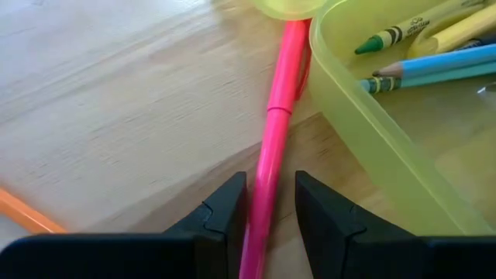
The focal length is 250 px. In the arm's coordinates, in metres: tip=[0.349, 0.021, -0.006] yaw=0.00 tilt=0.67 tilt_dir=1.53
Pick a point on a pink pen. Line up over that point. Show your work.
Pink pen: at (279, 92)
Where the gripper would land: (272, 185)
Gap right in the image ≈ 0.002 m
Gap up in the image ≈ 0.037 m
Image right, in the arm's axes = (cos(yaw), sin(yaw)) = (cos(0.00), sin(0.00)) = (1.000, 0.000)
Image up, in the arm's axes = (-sin(yaw), cos(yaw)) = (0.000, 1.000)
Move = gap right × image right + gap up × image up = 0.002 × (1.000, 0.000) + 0.037 × (0.000, 1.000) = (0.002, 0.037) m
Goal = tip + move = (0.349, 0.021) + (0.002, 0.037) = (0.351, 0.058) m
Distance to move = √(0.002² + 0.037²) = 0.037 m
Lined up already (within 0.02 m)? 0.037 ≥ 0.02, so no
